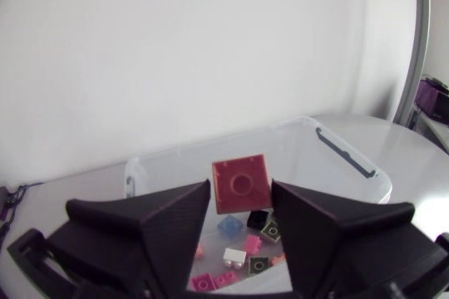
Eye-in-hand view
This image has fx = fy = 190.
Q: Before I do anything, I need to know how wide the red brick is.
A: 3 cm
Q: From this vantage point, how far off is the red brick?
A: 10 cm
